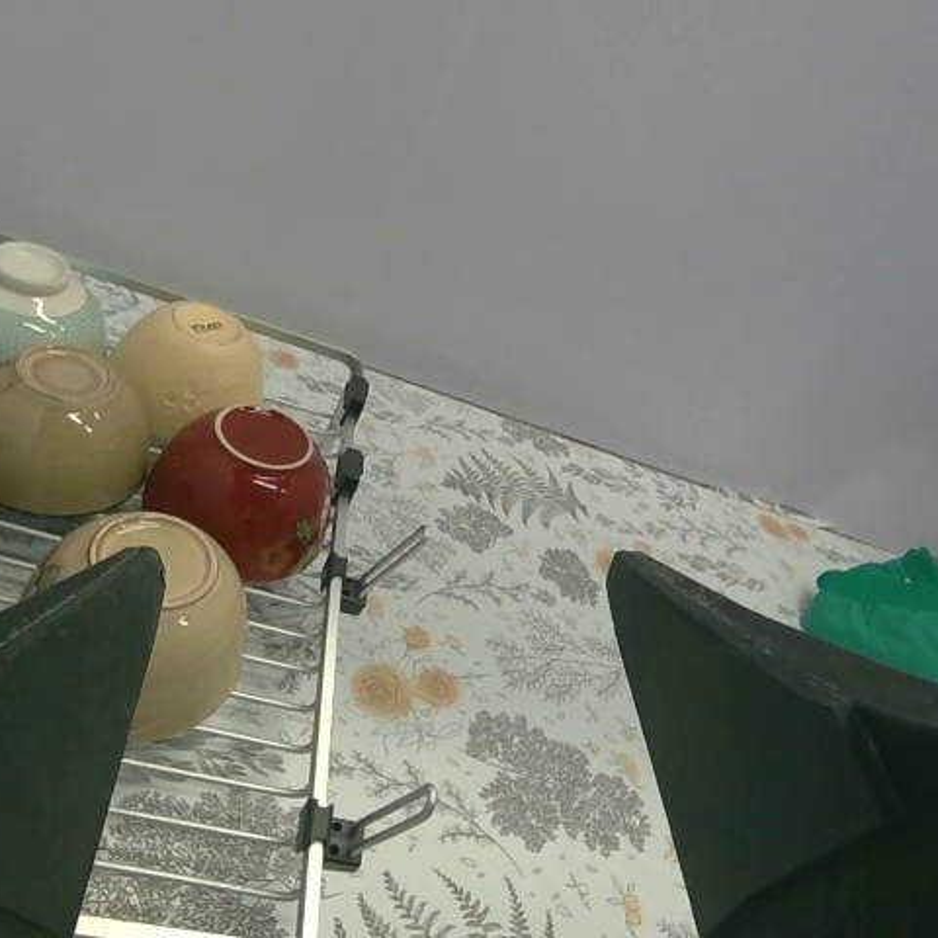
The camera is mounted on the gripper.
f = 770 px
Operator: To move the painted bowl at x=243, y=473 toward the middle of the image, do I slide it right or left?
Robot: right
Operator: Viewed in portrait after an anticlockwise quarter-turn, does the painted bowl at x=243, y=473 lie toward the bottom or top?
Robot: bottom
